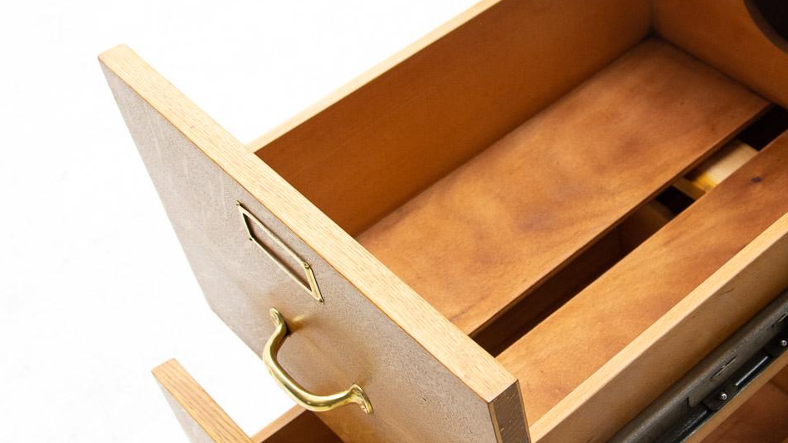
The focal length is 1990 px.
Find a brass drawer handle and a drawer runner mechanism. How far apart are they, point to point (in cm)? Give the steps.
Brass drawer handle: at (295, 387), depth ≈ 149.1 cm
Drawer runner mechanism: at (738, 363), depth ≈ 151.3 cm
Gap across the image ≈ 33.3 cm
Depth gap = 151.3 - 149.1 = 2.2 cm
Distance = √(gap across the image² + depth gap²) = √(33.3² + 2.2²) = 33.4 cm
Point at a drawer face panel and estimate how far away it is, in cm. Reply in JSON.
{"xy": [355, 342], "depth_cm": 140.0}
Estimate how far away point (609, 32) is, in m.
1.861
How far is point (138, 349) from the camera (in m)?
2.282
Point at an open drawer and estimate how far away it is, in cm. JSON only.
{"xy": [534, 218], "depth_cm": 176.3}
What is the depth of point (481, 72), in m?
1.740
